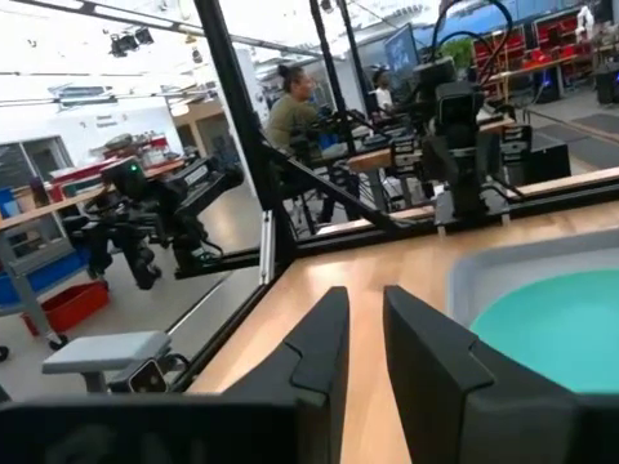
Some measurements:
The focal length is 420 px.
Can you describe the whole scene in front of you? Your dark gripper fingers are over a light wooden table with a black frame around it, and a grey tray with a rounded teal item sits on the right. Beyond the table, other black robot arms are visible, along with a seated person in an olive-green top and another person farther back. The room is a bright, busy workspace with benches, red containers and overhead lights.
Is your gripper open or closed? Slightly open
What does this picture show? It shows a wooden tabletop with a grey tray and a teal, rounded item on it, seen past dark gripper fingers, with robot arms and people in a large workspace behind.
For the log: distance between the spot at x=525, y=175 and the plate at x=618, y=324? about 221.5cm
